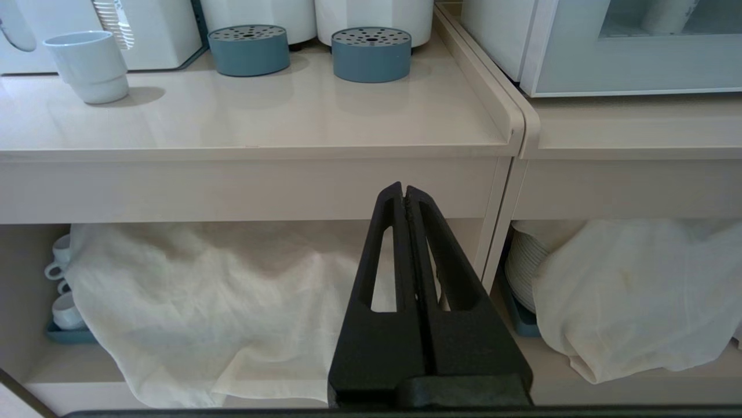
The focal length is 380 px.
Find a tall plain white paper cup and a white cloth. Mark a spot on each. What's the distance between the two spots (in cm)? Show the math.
Tall plain white paper cup: pixel (86, 53), depth ≈ 44.8 cm
White cloth: pixel (212, 299), depth ≈ 68.8 cm
Offset across the image ≈ 35.8 cm
Depth offset = 68.8 - 44.8 = 24.0 cm
Straight-line distance = √(offset across the image² + depth offset²) = √(35.8² + 24.0²) = 43.1 cm
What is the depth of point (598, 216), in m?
0.458
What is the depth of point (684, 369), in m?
0.721
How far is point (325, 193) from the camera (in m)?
0.430
